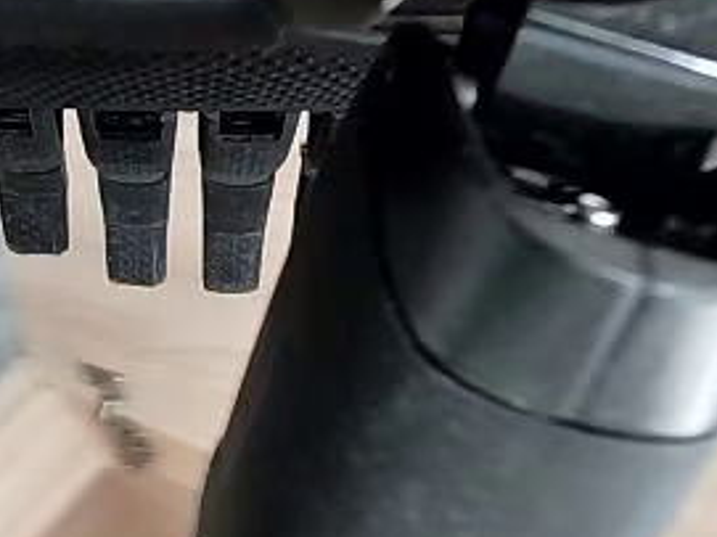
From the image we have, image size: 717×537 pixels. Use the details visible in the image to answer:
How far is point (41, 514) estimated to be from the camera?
63.2 cm

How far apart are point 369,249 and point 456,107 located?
1.1 centimetres

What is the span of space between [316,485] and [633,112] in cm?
3.6

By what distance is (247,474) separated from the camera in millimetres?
66

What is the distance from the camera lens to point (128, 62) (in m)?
0.09

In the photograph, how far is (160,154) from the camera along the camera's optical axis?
0.15 metres

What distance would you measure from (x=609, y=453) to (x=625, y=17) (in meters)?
0.03

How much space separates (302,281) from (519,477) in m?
0.02

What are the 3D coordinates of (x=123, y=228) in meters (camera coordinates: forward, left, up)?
(0.173, 0.053, 0.009)

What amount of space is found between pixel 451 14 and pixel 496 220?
0.02 m

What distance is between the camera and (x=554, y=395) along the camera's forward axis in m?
0.06

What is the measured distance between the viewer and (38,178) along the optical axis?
15.3 centimetres

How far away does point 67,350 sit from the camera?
60.2 cm

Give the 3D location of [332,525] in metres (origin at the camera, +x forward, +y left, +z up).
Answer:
(0.062, 0.002, -0.020)

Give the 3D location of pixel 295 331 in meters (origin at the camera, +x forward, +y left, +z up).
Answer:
(0.063, 0.005, -0.005)

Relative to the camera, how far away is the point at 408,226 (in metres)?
0.06

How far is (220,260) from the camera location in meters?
0.18
